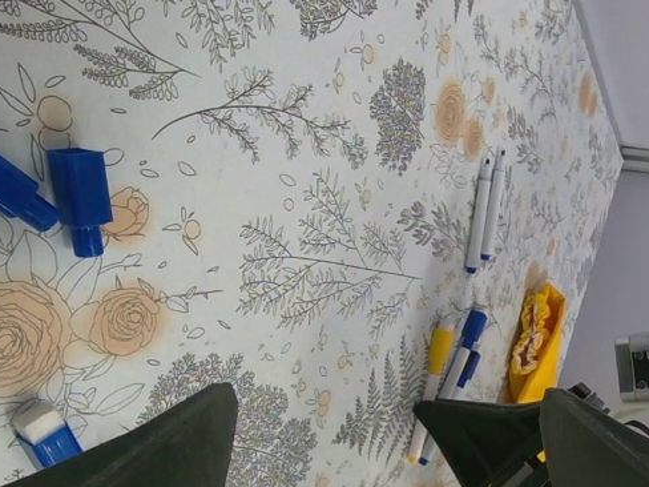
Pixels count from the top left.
Of the small blue pen cap near (77, 166) and the leafy table cover near (291, 123), the one with the larger depth is the leafy table cover.
Judging from the image, the small blue pen cap near (77, 166) is about 1.3 inches long.
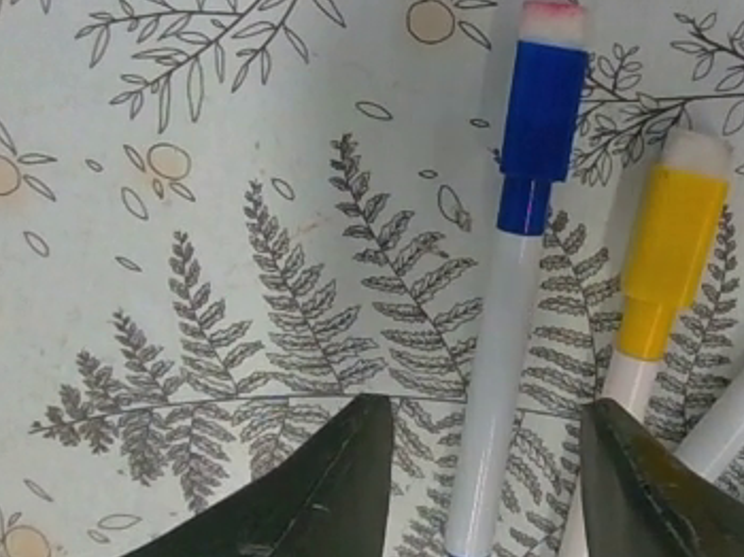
Judging from the image, the yellow cap near (689, 181) is about 1.6 inches long.
